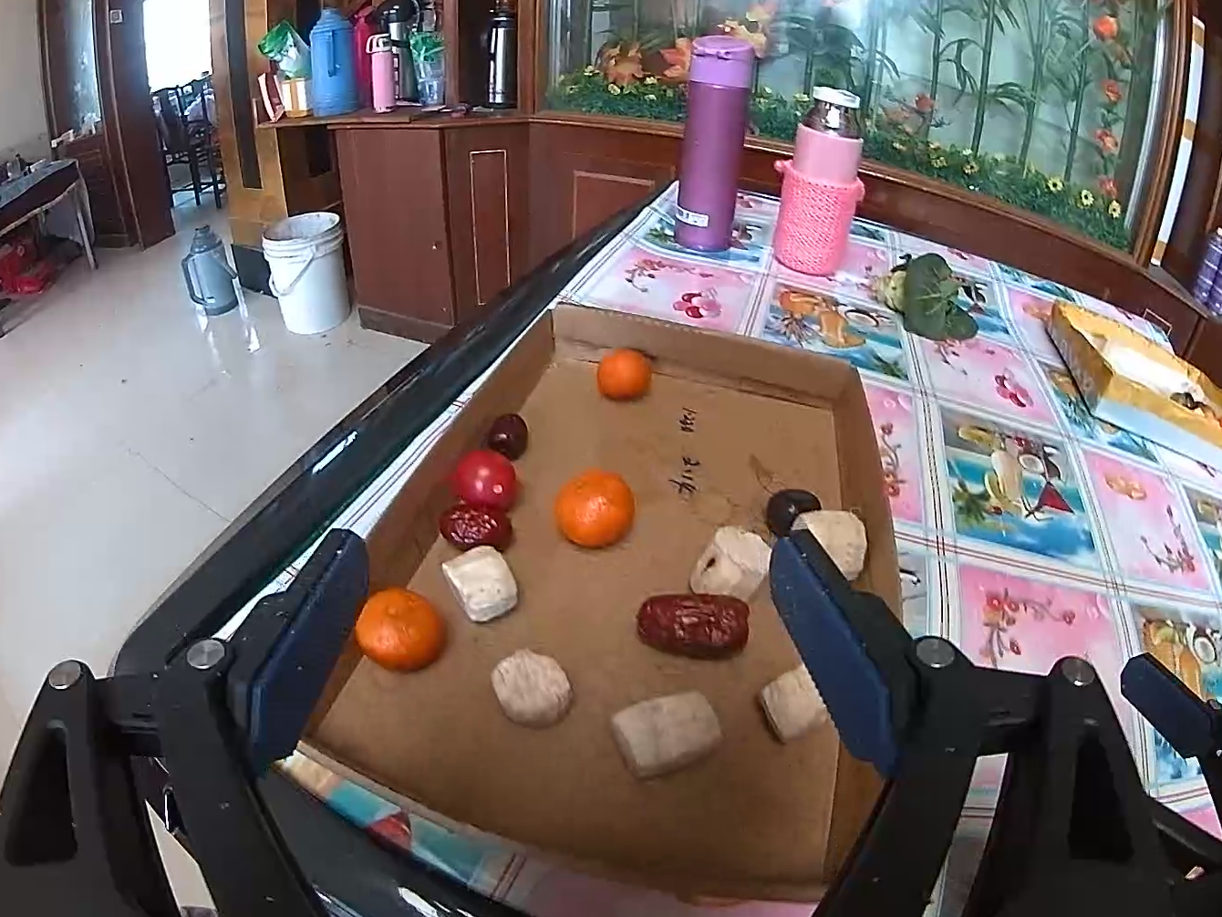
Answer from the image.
### After rotating the picture a whole turn, is the dark date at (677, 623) on the left or right of the small red tomato at (484, 479)?
(A) left
(B) right
B

### Suppose the image is rotated 180 degrees. Which of the small red tomato at (484, 479) or the dark date would end up nearer the bottom edge?
(A) the dark date
(B) the small red tomato
B

### In a coordinate system for this image where y increases upward, would the dark date get a higher y value than the small red tomato at (484, 479)?
(A) yes
(B) no
B

### If the photo were rotated 180 degrees, which side of the dark date would the small red tomato at (484, 479) be on, right or left?
(A) left
(B) right
B

